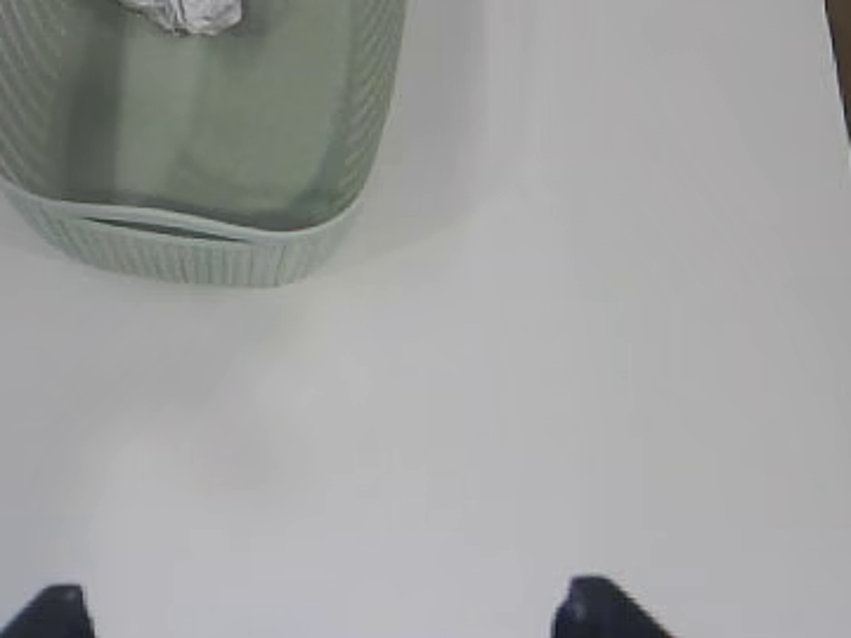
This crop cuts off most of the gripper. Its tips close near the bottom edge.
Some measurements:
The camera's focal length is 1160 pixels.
(1) gripper pushed 20 centimetres where it points... still short of the basket located at (176, 157)?
A. Yes B. No
Solution: A.
(2) Give the horizontal offset in the image from the fingertips to the basket located at (176, 157).
A. left by 5.7 centimetres B. right by 5.7 centimetres
Solution: A.
